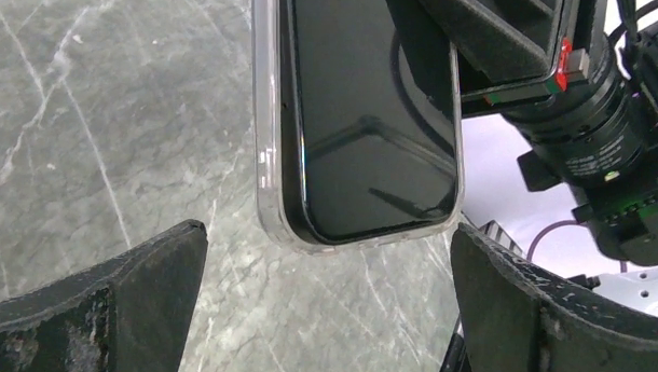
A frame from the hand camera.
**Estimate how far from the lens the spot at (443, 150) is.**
That's 144 millimeters.

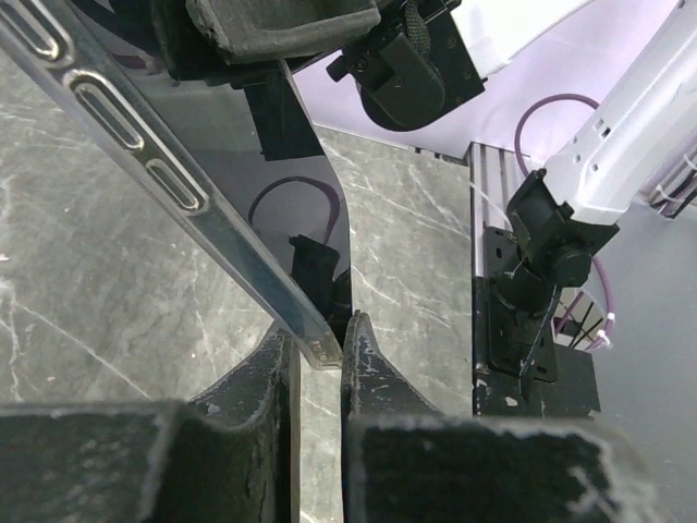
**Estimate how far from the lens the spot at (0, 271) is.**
That's 418 millimeters.

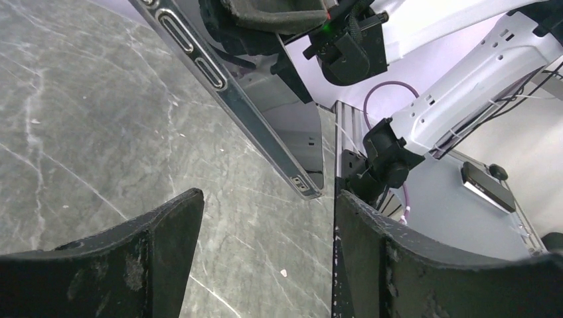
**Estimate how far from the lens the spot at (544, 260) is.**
That's 36 millimeters.

